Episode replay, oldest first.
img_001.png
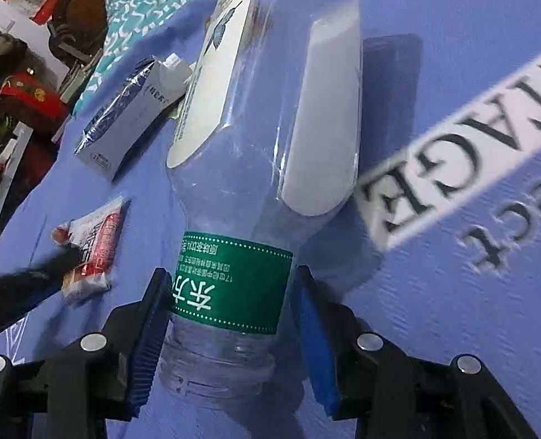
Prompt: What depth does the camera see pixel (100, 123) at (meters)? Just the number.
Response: 0.273

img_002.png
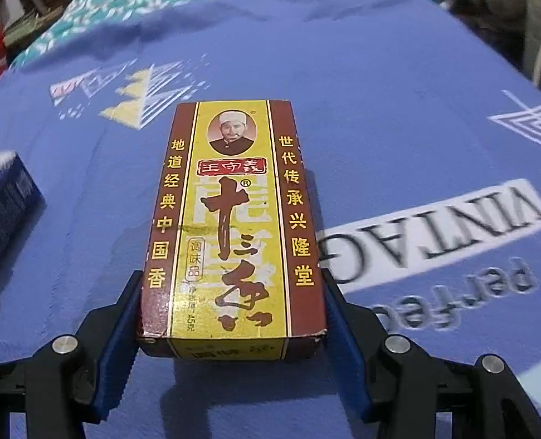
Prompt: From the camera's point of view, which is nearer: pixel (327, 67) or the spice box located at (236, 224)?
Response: spice box located at (236, 224)

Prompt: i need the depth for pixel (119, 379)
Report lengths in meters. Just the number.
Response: 0.075

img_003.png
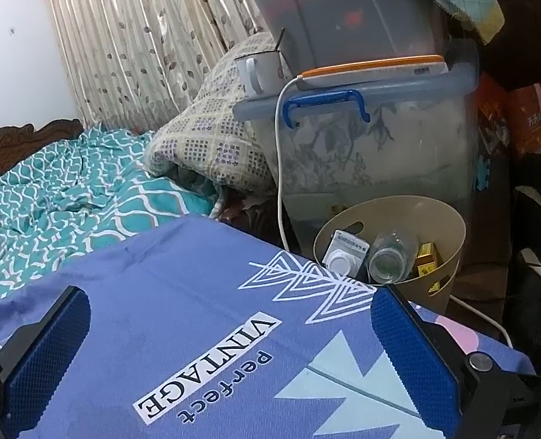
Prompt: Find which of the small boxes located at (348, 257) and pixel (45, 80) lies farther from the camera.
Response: pixel (45, 80)

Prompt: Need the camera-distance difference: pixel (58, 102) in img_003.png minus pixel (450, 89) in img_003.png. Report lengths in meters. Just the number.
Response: 1.666

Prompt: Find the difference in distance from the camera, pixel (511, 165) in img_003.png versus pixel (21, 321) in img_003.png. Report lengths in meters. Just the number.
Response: 0.390

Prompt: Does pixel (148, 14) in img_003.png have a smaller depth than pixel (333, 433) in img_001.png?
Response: No.

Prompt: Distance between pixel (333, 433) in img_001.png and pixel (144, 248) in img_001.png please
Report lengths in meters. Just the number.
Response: 0.164

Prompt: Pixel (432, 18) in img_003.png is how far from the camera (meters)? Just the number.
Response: 0.455

